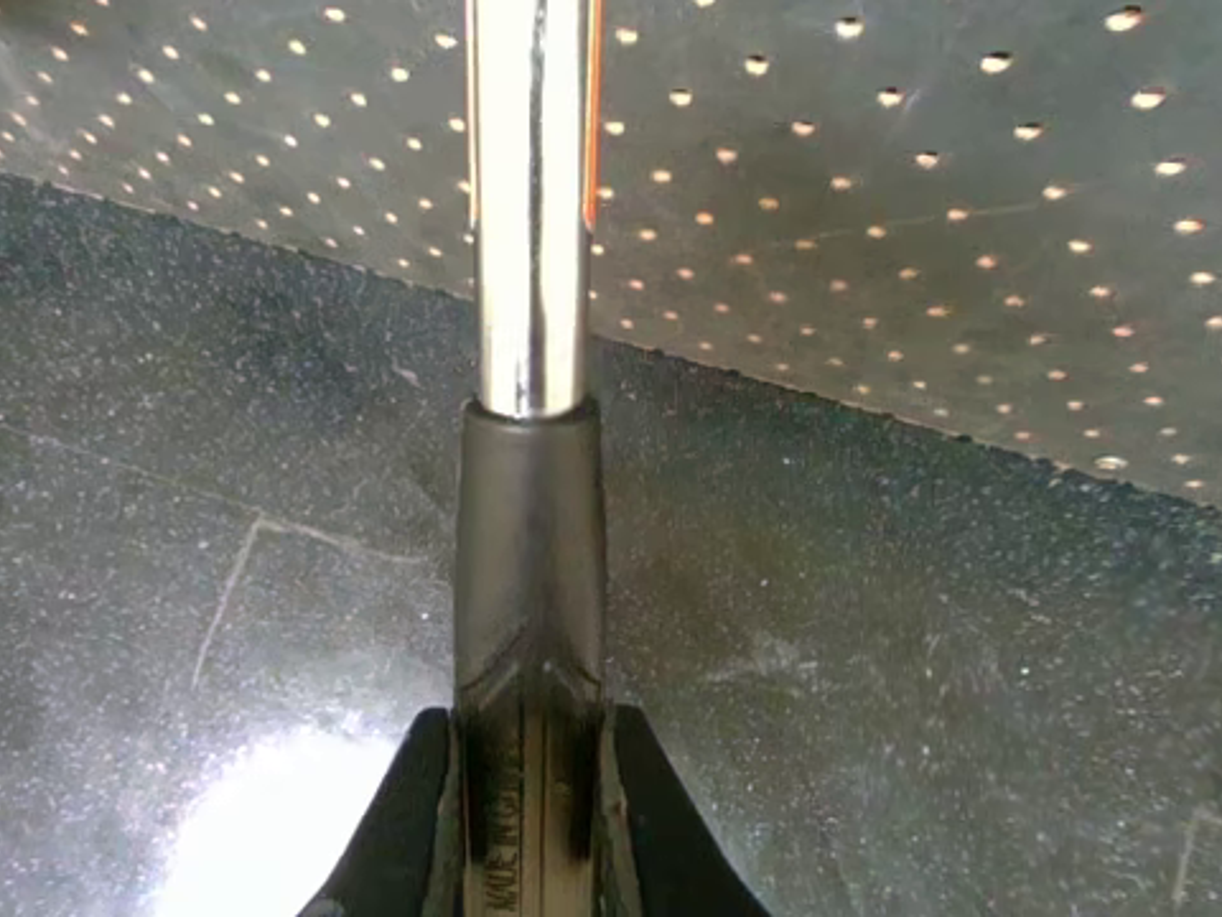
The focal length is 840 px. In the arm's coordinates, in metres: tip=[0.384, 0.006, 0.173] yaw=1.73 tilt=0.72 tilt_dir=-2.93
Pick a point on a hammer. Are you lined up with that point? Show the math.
Hammer: pixel (530, 513)
Spot straight below the gripper: (527, 722)
Error right in the picture ≈ 0.001 m
Error up in the picture ≈ 0.020 m
Picture right, in the arm's axes = (cos(yaw), sin(yaw)) = (cos(1.73), sin(1.73)) = (-0.159, 0.987)
Picture up, in the arm's axes = (-sin(yaw), cos(yaw)) = (-0.987, -0.159)
Move = error right × picture right + error up × picture up = 0.001 × (-0.159, 0.987) + 0.020 × (-0.987, -0.159) = (-0.020, -0.002) m
Goal = tip + move = (0.384, 0.006) + (-0.020, -0.002) = (0.364, 0.004) m
Length of the move = √((-0.020)² + (-0.002)²) = 0.02010 m
Lined up (within 0.02 m)? 0.02010 ≥ 0.02, so no
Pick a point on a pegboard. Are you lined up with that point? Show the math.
Pegboard: pixel (989, 255)
Spot straight below the gripper: (527, 722)
Error right in the picture ≈ 0.099 m
Error up in the picture ≈ 0.097 m
Picture right, in the arm's axes = (cos(yaw), sin(yaw)) = (cos(1.73), sin(1.73)) = (-0.159, 0.987)
Picture up, in the arm's axes = (-sin(yaw), cos(yaw)) = (-0.987, -0.159)
Move = error right × picture right + error up × picture up = 0.099 × (-0.159, 0.987) + 0.097 × (-0.987, -0.159) = (-0.111, 0.082) m
Goal = tip + move = (0.384, 0.006) + (-0.111, 0.082) = (0.273, 0.088) m
Length of the move = √((-0.111)² + 0.082²) = 0.138 m
Lined up (within 0.02 m)? 0.138 ≥ 0.02, so no
